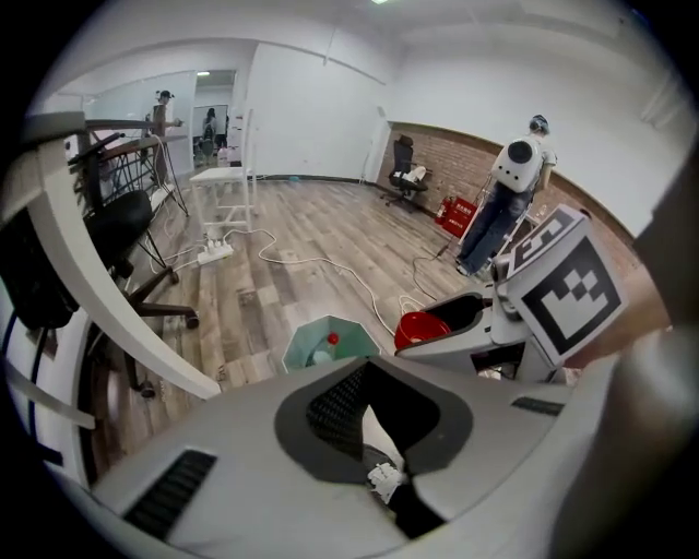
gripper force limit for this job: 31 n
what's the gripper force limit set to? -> 31 n
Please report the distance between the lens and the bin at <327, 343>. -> roughly 46 centimetres
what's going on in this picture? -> it's a fisheye view of a mostly white room with a wood-look floor, desks and chairs, a container on the floor, and someone wearing a backpack near a brick-patterned wall.
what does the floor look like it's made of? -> it looks like wood planks or wood-look laminate.
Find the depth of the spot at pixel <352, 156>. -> roughly 272 centimetres
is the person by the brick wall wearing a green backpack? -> no, the backpack is white with a dark round spot on it.
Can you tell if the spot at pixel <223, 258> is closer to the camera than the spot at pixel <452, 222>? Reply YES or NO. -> YES
